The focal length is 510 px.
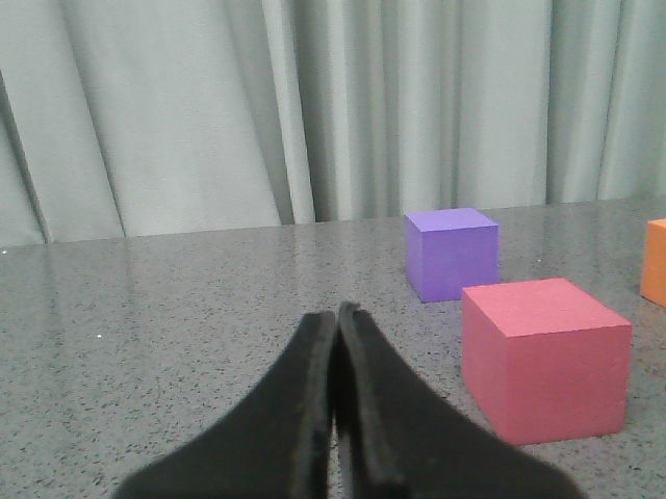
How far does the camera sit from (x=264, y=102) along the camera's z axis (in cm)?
64.8

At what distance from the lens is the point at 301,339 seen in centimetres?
10.2

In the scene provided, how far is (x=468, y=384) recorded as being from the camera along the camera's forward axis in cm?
29.1

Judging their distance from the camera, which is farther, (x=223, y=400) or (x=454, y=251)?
(x=454, y=251)

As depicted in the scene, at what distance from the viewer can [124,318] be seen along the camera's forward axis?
1.369 ft

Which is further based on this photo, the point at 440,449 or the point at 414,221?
the point at 414,221

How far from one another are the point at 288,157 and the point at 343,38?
15.8 cm

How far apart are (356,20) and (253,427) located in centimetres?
62.0

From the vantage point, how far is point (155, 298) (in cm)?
45.2

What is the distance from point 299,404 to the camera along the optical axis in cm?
7.6

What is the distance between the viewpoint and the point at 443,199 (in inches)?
27.56

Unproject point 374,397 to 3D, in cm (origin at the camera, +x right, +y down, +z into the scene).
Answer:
(0.6, 2.6, 7.8)

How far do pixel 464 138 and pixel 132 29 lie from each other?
1.422 ft

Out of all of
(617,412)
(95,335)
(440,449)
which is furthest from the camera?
(95,335)

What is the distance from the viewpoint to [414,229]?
415mm

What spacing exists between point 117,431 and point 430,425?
259 mm

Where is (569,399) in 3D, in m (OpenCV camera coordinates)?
(0.112, 0.082, 0.244)

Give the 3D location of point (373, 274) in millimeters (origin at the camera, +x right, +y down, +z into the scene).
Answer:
(36, 45, 472)

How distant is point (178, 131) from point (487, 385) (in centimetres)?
49.9

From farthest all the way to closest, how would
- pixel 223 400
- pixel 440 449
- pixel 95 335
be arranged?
pixel 95 335, pixel 223 400, pixel 440 449

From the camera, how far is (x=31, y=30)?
1.885 ft

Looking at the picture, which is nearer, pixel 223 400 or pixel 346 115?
pixel 223 400

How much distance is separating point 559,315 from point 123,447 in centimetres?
22.9
